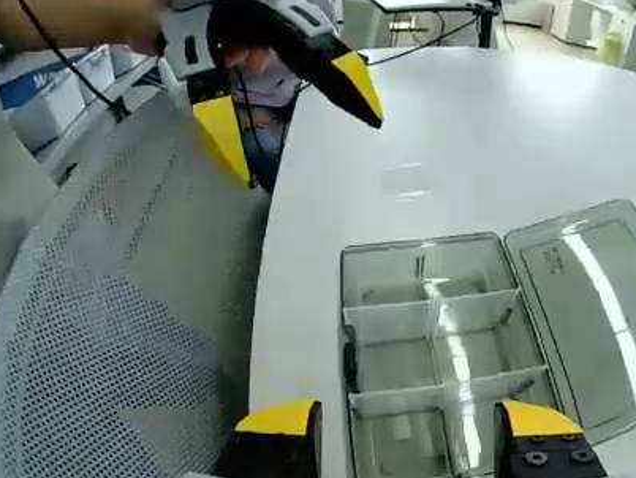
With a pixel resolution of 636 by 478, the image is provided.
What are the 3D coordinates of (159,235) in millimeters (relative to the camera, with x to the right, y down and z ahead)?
(-138, -5, 263)

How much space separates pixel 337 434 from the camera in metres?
0.195

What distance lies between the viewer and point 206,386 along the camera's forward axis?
23.9 cm

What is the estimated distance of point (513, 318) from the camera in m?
0.190

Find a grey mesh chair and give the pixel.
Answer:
(102, 393)

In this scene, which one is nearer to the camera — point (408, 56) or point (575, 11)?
point (408, 56)

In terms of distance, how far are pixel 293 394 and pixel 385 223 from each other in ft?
0.570

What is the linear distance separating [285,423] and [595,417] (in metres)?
0.177

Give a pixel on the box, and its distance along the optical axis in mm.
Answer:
(437,361), 211 mm

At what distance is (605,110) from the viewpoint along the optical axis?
0.409 metres

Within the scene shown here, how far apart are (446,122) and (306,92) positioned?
0.852 ft

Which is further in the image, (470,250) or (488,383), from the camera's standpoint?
(470,250)

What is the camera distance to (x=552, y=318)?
0.173m

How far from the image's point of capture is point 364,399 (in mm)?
163

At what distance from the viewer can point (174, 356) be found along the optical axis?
237 millimetres

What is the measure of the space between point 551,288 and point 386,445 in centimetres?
15.5

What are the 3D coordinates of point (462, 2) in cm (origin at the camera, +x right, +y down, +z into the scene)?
(30.8, -58.9, 60.8)

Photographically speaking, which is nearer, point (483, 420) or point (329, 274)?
point (483, 420)

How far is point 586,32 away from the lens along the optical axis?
2516 millimetres
